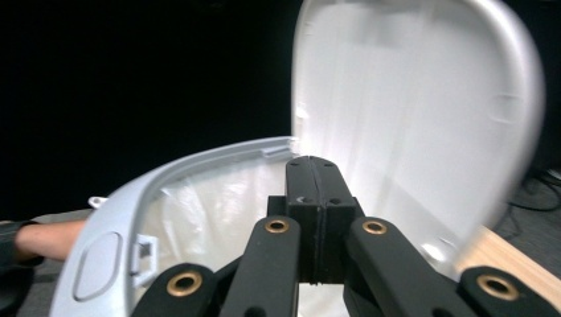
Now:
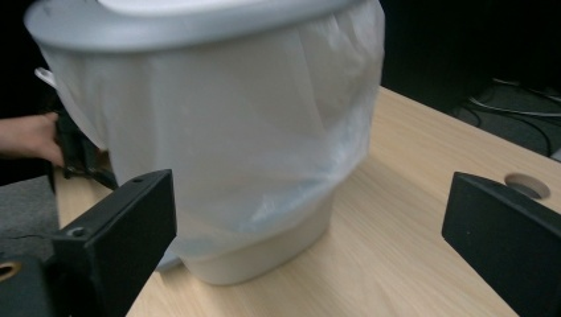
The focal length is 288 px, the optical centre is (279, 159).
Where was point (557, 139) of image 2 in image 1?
out of view
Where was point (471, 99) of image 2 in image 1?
[550, 172]
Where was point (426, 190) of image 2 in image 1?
out of view
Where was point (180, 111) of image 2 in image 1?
out of view
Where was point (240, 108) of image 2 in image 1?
out of view
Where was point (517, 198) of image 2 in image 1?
on the gripper
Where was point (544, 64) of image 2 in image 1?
out of view
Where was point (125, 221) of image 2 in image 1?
on the gripper
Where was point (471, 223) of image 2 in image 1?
on the gripper
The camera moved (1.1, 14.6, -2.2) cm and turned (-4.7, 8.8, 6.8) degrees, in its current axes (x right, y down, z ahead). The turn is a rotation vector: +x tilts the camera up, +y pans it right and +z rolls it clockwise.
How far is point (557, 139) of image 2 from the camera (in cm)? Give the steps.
In image 1: out of view, so can't triangulate
Estimated depth ~ 143.6 cm
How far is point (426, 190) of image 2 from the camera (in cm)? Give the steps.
In image 1: out of view, so can't triangulate
Estimated depth ~ 36.7 cm
